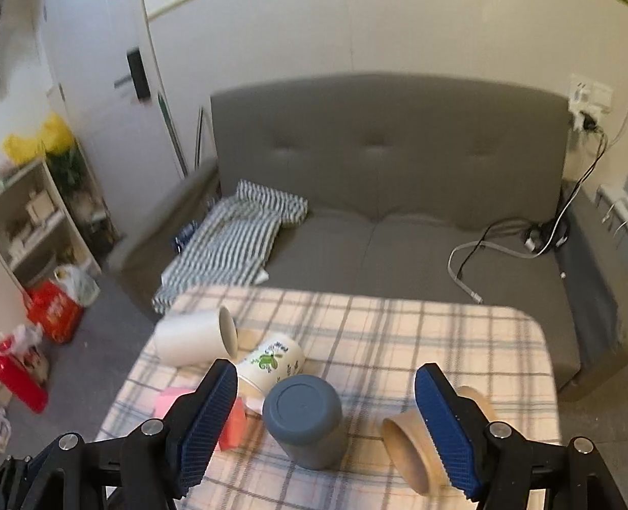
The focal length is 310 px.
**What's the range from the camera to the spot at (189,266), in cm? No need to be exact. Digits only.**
86

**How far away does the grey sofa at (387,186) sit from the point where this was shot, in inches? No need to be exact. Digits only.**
36

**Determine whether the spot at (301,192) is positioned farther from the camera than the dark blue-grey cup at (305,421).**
yes

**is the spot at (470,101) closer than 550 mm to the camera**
no

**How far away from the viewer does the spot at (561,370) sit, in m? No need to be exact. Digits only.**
0.49

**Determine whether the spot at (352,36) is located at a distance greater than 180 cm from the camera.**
no

